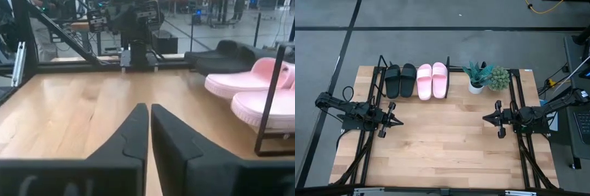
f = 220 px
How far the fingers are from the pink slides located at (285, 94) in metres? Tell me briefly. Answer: The pink slides located at (285, 94) is located 0.378 meters from the end effector's fingertips.
